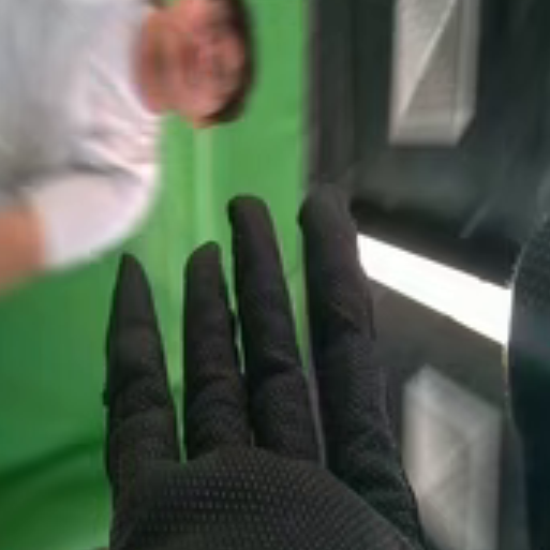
As the crow flies, the surface at (455,448) to the surface at (123,59) is 191.8 centimetres.
As the crow flies, the surface at (59,403) to the surface at (432,162) is 184.1 centimetres.
As the crow flies, the surface at (36,538) to the surface at (451,197) is 194.8 centimetres.
Measured from the camera, the farther of the surface at (36,538) and the surface at (432,162) is the surface at (432,162).
Looking at the surface at (451,197) and the surface at (59,403), the camera sits closer to the surface at (59,403).
Between the surface at (43,509) and the surface at (455,448), the greater distance from the camera belongs to the surface at (455,448).
From the lens, the surface at (123,59) is about 72.5 centimetres away.
